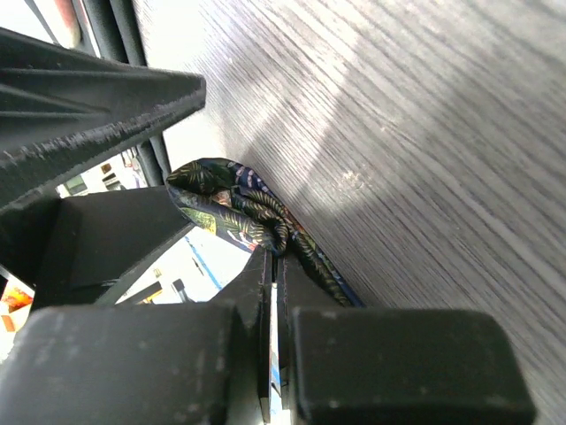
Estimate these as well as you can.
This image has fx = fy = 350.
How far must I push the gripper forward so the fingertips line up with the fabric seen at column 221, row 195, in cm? 2.2 centimeters
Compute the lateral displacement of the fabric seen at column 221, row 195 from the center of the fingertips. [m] left: 0.025 meters
